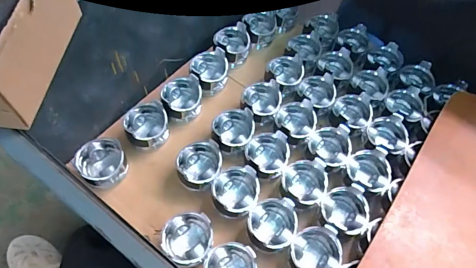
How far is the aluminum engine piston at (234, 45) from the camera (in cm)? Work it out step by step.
Opposite edges: (222, 28), (244, 62)
Physical size ≈ 9.8 cm
Apparent size = √((244 - 222)² + (62 - 28)²) = 40 px
Focal length ≈ 340 px
Distance = focal length × physical size / apparent size = 340 × 9.8 / 40 = 83.3 cm
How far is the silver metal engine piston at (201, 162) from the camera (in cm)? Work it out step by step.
Opposite edges: (198, 141), (198, 190)
Physical size ≈ 9.5 cm
Apparent size = 190 - 141 = 49 px
Distance = focal length × physical size / apparent size = 340 × 9.5 / 49 = 65.9 cm
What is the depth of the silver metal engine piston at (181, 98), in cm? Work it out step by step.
Opposite edges: (181, 76), (181, 122)
Physical size ≈ 9.9 cm
Apparent size = 122 - 76 = 46 px
Distance = focal length × physical size / apparent size = 340 × 9.9 / 46 = 73.2 cm
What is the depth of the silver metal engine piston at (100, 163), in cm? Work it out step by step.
Opposite edges: (72, 163), (127, 163)
Physical size ≈ 10.7 cm
Apparent size = 127 - 72 = 55 px
Distance = focal length × physical size / apparent size = 340 × 10.7 / 55 = 66.1 cm
